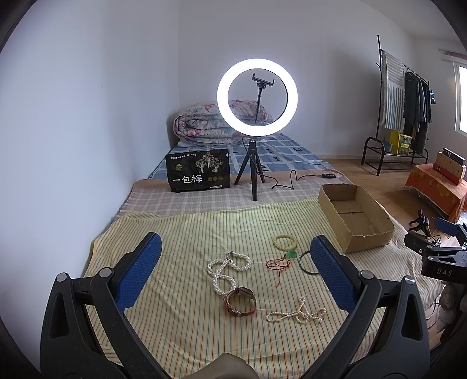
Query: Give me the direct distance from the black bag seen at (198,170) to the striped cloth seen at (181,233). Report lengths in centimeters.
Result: Roughly 26.7 centimeters
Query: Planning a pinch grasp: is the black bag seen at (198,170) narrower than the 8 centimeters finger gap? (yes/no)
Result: No
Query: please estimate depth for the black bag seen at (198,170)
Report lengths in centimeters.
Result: Roughly 65.0 centimeters
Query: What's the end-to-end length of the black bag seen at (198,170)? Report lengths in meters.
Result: Roughly 0.237 meters
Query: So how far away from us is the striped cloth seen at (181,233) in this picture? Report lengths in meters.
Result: Roughly 0.454 meters
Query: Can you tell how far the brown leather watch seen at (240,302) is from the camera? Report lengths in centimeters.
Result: Roughly 28.5 centimeters
